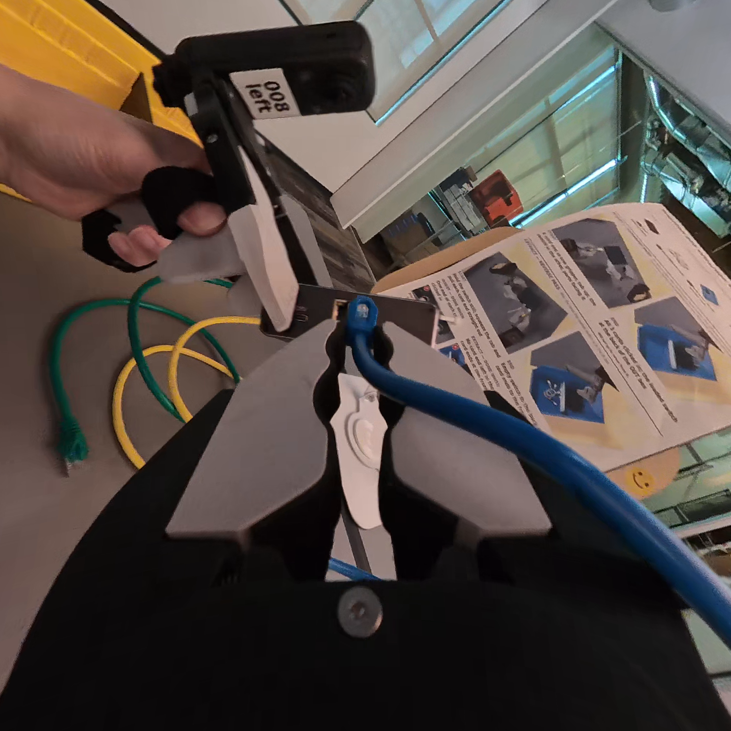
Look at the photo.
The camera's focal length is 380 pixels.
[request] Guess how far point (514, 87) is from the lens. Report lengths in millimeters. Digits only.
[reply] 2982
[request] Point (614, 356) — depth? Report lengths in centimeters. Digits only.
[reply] 40.2
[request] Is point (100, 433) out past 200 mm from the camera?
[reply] yes
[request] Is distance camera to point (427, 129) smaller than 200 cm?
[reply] no
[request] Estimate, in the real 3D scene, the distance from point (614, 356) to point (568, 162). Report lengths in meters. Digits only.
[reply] 5.330
